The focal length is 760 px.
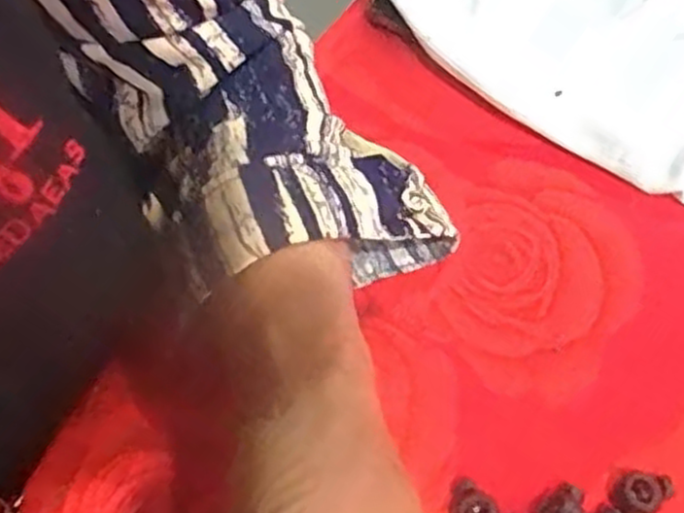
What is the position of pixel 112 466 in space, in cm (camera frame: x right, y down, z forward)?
(-8.2, 7.5, 27.7)

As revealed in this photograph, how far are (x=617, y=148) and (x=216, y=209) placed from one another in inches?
6.85

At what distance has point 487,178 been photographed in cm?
33.6

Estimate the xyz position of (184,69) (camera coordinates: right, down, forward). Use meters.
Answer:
(-0.061, -0.072, 0.298)

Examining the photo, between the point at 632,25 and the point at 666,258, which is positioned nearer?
the point at 666,258

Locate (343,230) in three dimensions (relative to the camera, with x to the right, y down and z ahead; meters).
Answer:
(0.001, -0.009, 0.271)

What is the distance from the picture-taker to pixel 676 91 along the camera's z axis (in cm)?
31.9

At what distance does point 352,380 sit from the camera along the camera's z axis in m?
0.228

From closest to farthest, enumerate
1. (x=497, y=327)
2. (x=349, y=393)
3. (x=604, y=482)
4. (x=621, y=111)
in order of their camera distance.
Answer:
(x=349, y=393), (x=604, y=482), (x=497, y=327), (x=621, y=111)

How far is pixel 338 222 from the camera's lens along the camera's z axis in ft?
0.892

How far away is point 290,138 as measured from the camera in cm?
29.1

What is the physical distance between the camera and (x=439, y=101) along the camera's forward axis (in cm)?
36.0

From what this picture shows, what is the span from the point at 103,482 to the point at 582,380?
0.584 ft

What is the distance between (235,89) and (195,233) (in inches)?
2.46

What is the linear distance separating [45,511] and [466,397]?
15.4 centimetres

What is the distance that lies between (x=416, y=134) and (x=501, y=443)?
0.492ft

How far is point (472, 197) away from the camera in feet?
1.085

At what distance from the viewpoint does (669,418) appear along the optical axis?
26.7cm

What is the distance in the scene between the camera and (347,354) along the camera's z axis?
0.235m

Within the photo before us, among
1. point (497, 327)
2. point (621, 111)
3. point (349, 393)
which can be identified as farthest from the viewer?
point (621, 111)

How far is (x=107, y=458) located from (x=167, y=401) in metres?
0.028

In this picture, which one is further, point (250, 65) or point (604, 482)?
point (250, 65)
